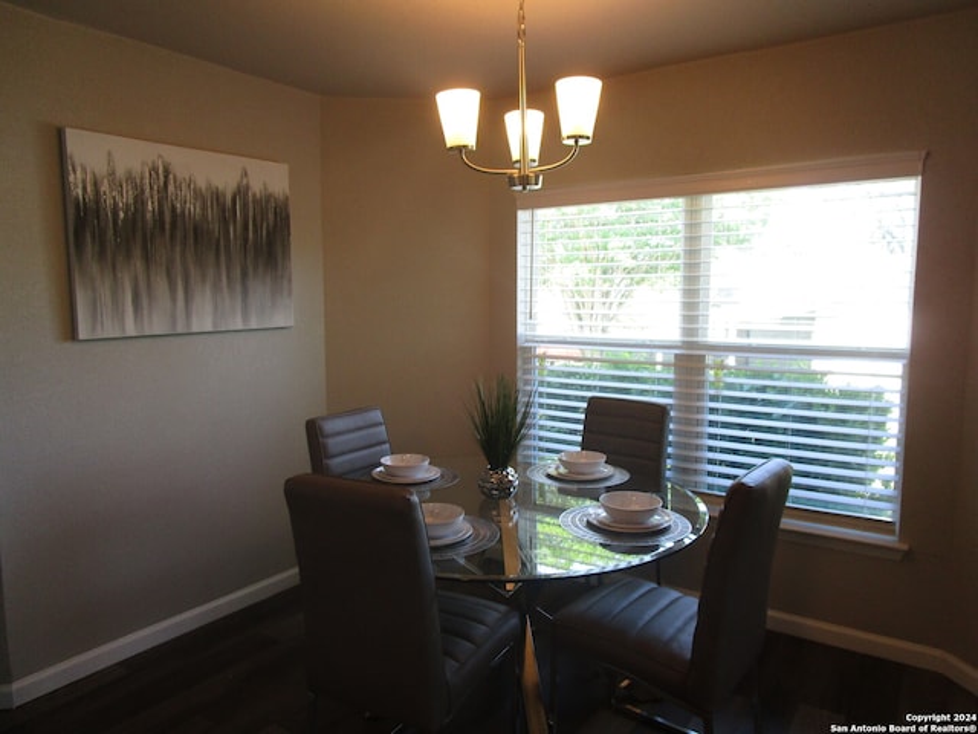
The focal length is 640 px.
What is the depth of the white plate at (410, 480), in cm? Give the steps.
Edge pixels: (371, 475), (441, 475)
Actual size ≈ 27.7 cm
Apparent size = 441 − 371 = 70 px
Distance = focal length × actual size / apparent size = 640 × 27.7 / 70 = 253.3 cm
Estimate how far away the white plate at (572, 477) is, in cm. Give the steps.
Edge pixels: (545, 474), (614, 474)
Actual size ≈ 27.2 cm
Apparent size = 614 − 545 = 69 px
Distance = focal length × actual size / apparent size = 640 × 27.2 / 69 = 252.3 cm
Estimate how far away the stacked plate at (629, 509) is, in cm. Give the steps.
Edge pixels: (588, 517), (671, 517)
Actual size ≈ 26.5 cm
Apparent size = 671 − 588 = 83 px
Distance = focal length × actual size / apparent size = 640 × 26.5 / 83 = 204.3 cm
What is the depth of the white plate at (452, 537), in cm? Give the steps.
Edge pixels: (429, 546), (472, 527)
Actual size ≈ 14.5 cm
Apparent size = √((472 − 429)² + (546 − 527)²) = 47 px
Distance = focal length × actual size / apparent size = 640 × 14.5 / 47 = 197.4 cm
